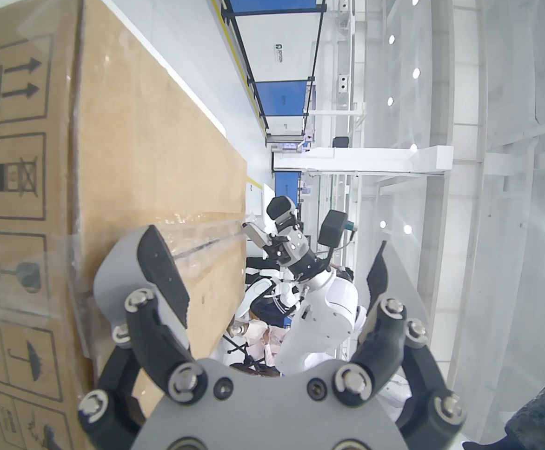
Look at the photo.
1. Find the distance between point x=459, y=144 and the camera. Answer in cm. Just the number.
416.2
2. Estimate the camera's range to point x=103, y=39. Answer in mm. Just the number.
87
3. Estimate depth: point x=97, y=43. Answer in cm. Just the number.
8.4
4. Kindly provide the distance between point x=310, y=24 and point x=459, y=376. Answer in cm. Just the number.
660.5
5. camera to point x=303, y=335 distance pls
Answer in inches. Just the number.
16.3
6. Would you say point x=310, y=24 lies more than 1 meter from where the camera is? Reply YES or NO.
YES
